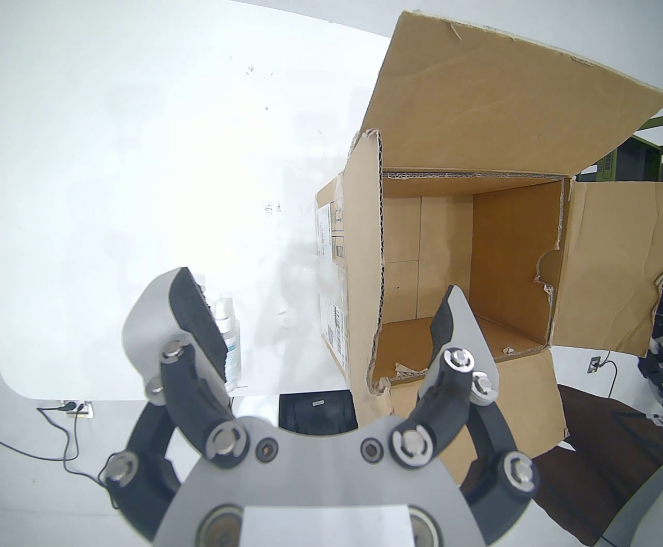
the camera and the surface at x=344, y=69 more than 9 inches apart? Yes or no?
Yes

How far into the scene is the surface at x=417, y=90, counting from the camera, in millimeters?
Around 184 millimeters

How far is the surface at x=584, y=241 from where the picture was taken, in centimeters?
Around 31.6 centimeters

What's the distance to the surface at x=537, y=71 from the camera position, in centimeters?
Around 17.8 centimeters

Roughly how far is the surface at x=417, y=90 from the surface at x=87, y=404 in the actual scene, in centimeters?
Around 140.2 centimeters

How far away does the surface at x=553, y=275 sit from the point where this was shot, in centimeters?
Around 33.9 centimeters

